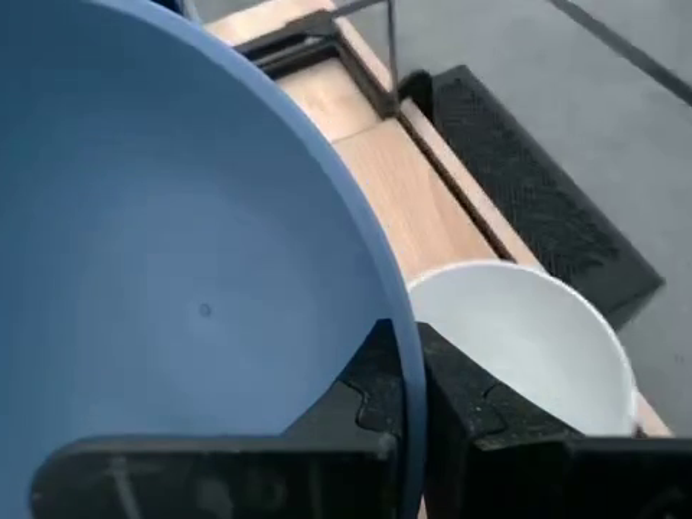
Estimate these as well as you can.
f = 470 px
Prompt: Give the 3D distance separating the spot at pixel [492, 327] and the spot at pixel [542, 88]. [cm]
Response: 157 centimetres

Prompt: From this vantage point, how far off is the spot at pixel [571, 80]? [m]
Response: 1.62 metres

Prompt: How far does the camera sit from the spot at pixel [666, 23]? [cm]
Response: 173 centimetres

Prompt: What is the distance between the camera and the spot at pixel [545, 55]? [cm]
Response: 170 centimetres

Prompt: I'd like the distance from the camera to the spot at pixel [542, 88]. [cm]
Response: 161 centimetres

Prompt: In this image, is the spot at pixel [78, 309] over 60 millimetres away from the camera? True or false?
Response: true

